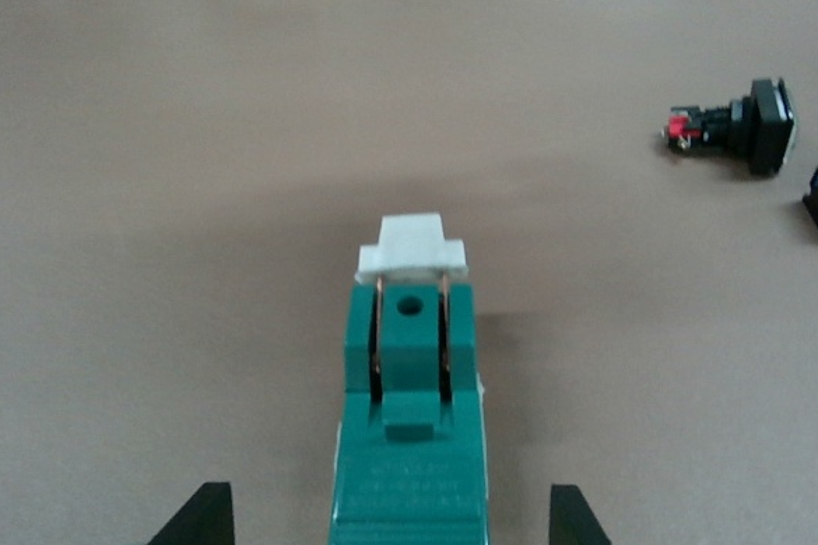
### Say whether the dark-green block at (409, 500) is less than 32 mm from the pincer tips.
yes

